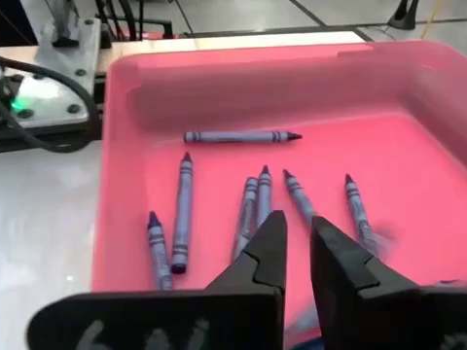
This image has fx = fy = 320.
What's the left-right separation from the fingertips to the pink tray @ (454, 151)? A rough figure will do. 14 centimetres to the right
What's the left-right separation from the fingertips to the grey-blue crayon @ (184, 194)? A rough figure will do. 6 centimetres to the left
How far to go forward till I'm level with the grey-blue crayon @ (184, 194)? A rough figure will do. about 8 centimetres
